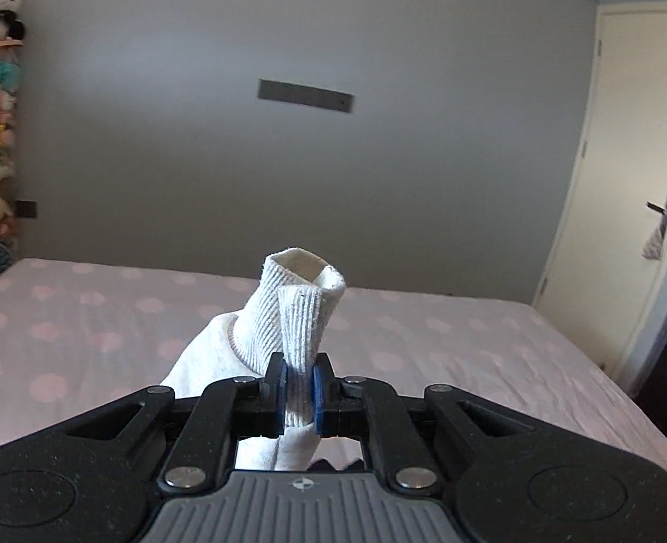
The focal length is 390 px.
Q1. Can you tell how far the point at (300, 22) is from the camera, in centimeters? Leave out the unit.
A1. 149.1

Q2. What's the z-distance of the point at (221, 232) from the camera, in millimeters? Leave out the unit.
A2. 1757

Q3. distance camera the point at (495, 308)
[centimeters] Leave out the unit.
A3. 115.4

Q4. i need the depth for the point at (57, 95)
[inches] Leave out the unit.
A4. 53.2

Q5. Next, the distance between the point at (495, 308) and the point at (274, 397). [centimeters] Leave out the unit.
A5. 117.8

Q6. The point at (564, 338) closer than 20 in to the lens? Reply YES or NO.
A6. NO

